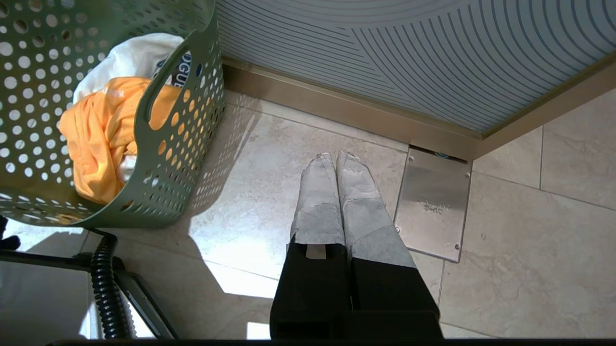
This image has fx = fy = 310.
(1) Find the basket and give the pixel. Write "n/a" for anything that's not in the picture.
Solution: (158,192)
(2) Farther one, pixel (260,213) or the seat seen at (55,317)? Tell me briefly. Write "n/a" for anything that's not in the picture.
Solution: n/a
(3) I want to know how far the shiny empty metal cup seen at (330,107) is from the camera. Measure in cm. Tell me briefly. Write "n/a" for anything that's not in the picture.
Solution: n/a
